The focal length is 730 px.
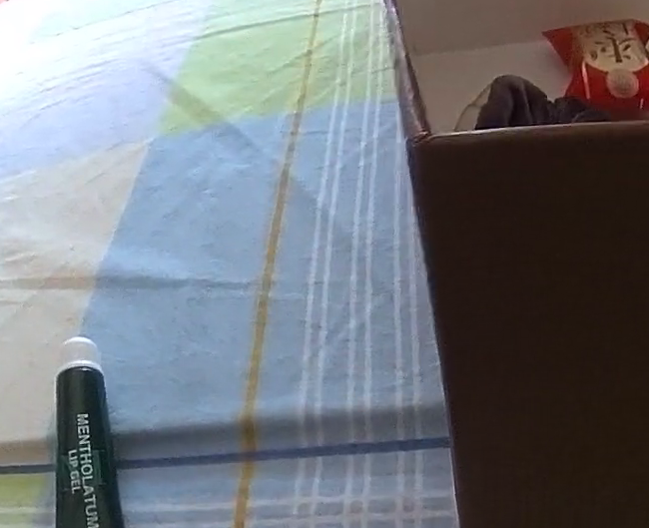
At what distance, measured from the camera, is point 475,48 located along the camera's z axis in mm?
338

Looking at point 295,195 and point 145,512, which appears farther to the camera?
point 295,195

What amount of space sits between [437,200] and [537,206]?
0.045 ft

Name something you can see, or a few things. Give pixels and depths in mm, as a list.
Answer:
- lip gel tube (90, 478): 204 mm

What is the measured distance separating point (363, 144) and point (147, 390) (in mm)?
137

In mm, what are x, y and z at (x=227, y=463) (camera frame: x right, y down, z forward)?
(-28, 58, 209)

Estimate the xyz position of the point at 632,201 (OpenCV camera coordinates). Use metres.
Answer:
(0.042, -0.010, 0.096)

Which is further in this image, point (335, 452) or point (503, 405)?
point (335, 452)

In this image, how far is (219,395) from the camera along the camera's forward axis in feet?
0.746

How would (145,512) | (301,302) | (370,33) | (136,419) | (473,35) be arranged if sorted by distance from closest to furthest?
(145,512) < (136,419) < (301,302) < (473,35) < (370,33)

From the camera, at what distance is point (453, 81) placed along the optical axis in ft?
1.054

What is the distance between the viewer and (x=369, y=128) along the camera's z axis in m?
0.314

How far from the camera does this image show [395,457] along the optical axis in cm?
20.1

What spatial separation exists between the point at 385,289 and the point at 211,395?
0.066 meters

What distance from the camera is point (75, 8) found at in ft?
1.686

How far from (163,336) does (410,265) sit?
0.286 feet

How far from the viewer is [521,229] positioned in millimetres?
102

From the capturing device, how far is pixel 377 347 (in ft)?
0.749
